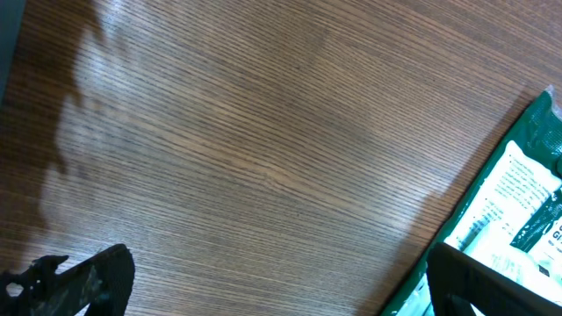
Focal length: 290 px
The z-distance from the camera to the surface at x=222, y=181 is 16.9 cm.
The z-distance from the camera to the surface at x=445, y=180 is 19.9 cm.
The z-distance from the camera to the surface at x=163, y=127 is 15.9 cm.
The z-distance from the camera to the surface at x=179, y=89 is 15.8 cm.
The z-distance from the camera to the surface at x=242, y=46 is 16.1 cm.
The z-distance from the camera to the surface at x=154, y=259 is 16.8 cm.
